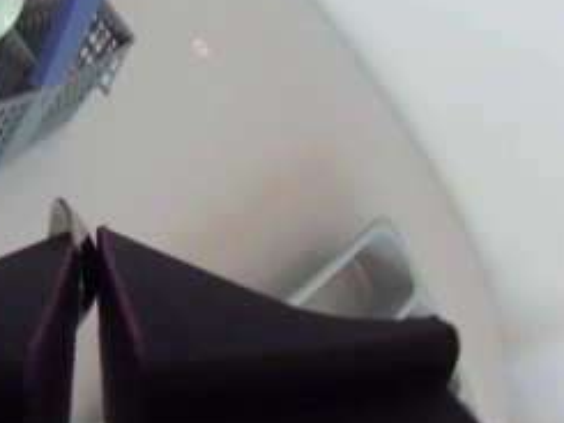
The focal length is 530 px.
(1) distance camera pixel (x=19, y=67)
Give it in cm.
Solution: About 26.8cm
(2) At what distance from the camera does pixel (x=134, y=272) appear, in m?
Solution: About 0.074m
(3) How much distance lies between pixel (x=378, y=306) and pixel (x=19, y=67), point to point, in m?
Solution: About 0.411m
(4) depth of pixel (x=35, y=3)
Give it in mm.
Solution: About 288mm
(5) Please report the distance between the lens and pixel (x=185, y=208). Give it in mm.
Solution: About 438mm
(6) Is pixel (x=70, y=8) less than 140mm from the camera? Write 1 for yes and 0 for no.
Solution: 0
